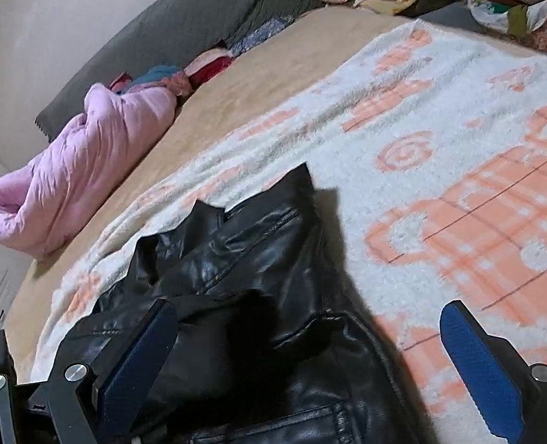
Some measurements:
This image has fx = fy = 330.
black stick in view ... no
